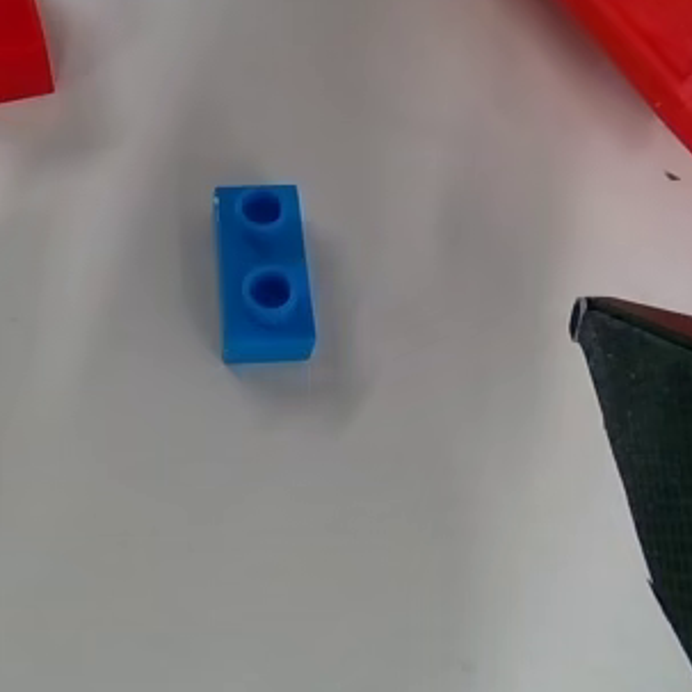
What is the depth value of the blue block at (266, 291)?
16 cm
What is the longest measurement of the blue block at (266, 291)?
3 cm
